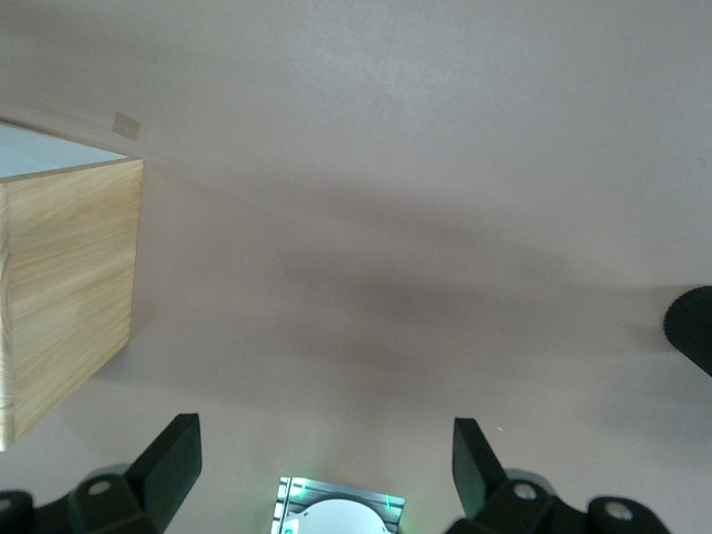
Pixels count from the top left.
direct distance the point at x=609, y=404–the cabinet at x=66, y=279 (mm): 667
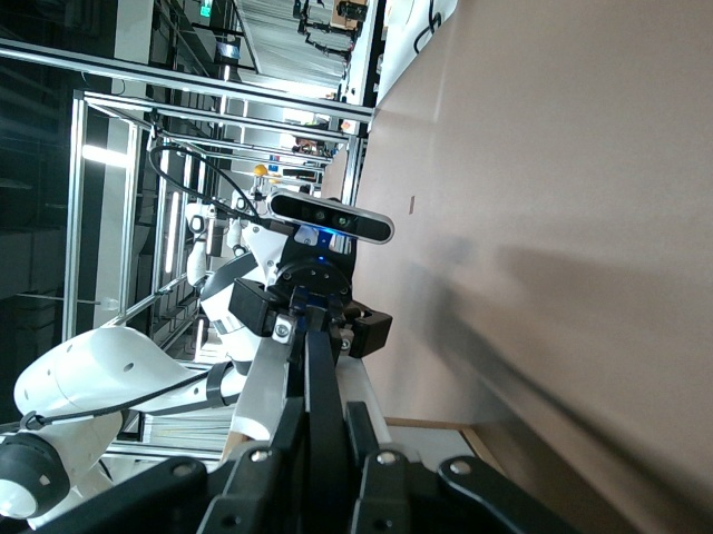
direct distance the handle at x=320, y=367–the point at x=626, y=326 (mm): 161
